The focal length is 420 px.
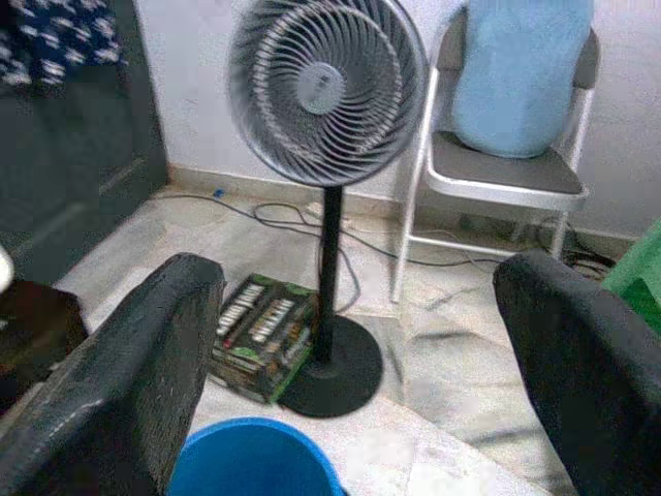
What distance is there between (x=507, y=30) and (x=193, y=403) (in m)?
1.158

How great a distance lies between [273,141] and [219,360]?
0.507m

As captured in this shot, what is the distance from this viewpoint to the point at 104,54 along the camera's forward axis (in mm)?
1072

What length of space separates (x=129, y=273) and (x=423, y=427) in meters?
0.881

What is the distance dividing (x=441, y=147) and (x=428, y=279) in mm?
379

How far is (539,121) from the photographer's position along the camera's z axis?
3.384 ft

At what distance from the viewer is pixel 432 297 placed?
1169 mm

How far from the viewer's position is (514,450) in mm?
856

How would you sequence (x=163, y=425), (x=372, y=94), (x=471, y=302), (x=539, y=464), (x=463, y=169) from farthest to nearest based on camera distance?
(x=471, y=302) → (x=463, y=169) → (x=539, y=464) → (x=372, y=94) → (x=163, y=425)

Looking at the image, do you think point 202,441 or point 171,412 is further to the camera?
point 202,441

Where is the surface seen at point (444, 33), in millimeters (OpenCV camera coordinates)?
(295, -549, 1074)

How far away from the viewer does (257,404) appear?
35.60 inches

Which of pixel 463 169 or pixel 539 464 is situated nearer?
pixel 539 464

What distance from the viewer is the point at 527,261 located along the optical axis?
0.304 ft

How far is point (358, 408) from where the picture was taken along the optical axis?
894 mm

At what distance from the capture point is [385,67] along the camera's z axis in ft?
1.667

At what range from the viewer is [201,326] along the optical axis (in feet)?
0.284

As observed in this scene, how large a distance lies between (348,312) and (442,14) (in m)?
0.835

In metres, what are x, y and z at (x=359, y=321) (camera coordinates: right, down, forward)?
(0.078, 0.194, 1.091)

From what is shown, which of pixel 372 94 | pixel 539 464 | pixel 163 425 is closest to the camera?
pixel 163 425

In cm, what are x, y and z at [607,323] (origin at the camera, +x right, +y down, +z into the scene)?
(4.4, 1.2, 6.7)

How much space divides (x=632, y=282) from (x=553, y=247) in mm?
286
